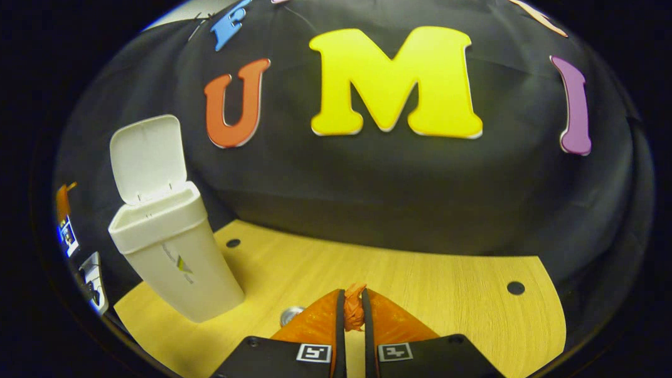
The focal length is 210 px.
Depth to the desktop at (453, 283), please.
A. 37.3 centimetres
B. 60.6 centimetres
A
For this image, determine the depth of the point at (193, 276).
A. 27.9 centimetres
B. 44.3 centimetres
A
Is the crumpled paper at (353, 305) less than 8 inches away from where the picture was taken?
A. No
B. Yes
B
